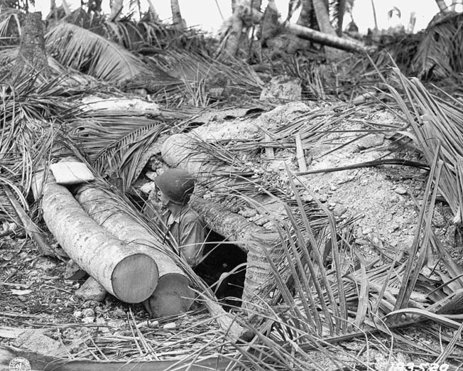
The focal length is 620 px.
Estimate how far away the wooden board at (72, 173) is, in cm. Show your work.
Endpoints: (52, 174), (91, 172)
Actual size ≈ 34.6 cm
Size in the image = √((91 - 52)² + (174 - 172)²) = 39 px
Depth = focal length · actual size / size in the image = 620 · 34.6 / 39 = 550.1 cm
